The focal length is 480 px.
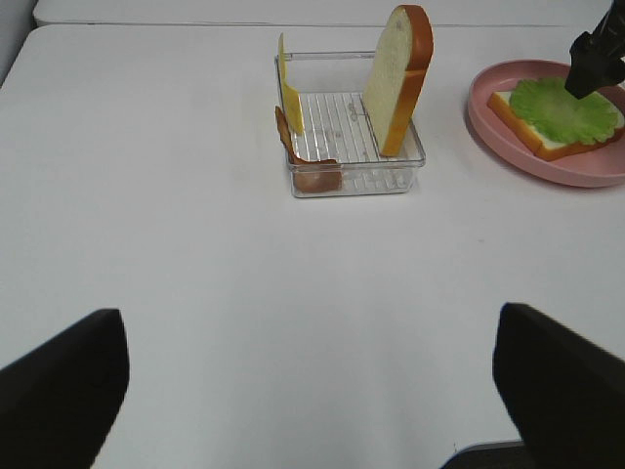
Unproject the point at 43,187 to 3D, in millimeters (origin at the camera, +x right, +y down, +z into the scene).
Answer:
(-259, -25, 471)

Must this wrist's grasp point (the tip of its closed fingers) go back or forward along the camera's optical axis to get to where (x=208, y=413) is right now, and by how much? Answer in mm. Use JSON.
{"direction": "forward", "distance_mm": 222}

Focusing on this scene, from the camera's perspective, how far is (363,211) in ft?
1.561

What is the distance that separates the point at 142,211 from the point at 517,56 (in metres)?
0.545

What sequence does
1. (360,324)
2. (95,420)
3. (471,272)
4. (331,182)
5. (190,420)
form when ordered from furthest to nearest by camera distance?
(331,182) → (471,272) → (360,324) → (190,420) → (95,420)

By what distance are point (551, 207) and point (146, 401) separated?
1.357 feet

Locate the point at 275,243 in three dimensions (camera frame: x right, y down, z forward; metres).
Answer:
(-0.032, 0.028, 0.444)

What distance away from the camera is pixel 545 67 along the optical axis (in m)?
0.616

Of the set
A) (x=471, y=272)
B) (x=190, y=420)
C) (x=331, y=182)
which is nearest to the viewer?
(x=190, y=420)

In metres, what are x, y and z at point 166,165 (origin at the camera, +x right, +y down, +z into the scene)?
(-0.149, -0.049, 0.500)

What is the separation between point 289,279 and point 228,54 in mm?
359

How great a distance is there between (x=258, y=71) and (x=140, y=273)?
0.319m

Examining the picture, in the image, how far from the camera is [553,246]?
46.1cm

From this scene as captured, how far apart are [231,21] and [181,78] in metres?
0.150

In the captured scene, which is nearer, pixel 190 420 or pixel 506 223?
pixel 190 420

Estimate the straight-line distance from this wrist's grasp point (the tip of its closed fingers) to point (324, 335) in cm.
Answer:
27.4

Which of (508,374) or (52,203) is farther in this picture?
(52,203)

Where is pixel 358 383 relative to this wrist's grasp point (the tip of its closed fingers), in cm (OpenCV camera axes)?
(3.6, 9.6, 24.2)

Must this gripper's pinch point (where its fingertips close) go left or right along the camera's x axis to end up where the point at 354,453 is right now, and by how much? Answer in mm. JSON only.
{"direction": "right", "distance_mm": 30}

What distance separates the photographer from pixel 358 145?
53.9 cm

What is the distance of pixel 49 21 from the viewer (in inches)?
26.09

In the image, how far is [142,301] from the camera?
1.301 feet

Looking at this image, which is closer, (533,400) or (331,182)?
(533,400)

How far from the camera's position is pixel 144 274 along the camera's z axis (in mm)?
414

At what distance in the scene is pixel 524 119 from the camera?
0.546m

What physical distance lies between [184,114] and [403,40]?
257 mm

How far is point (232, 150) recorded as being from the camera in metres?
0.521
